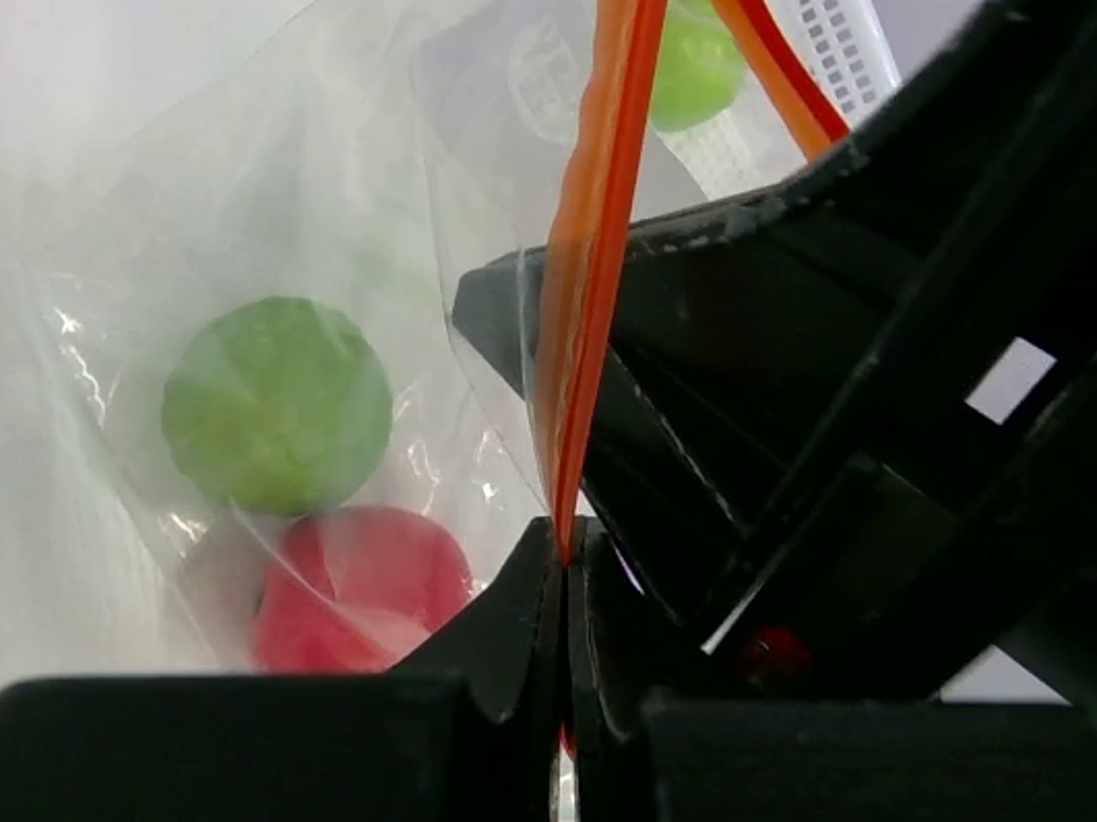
<question>Quick one: is the green ball at pixel [275, 393] under 4.6 cm wide?</question>
<answer>No.</answer>
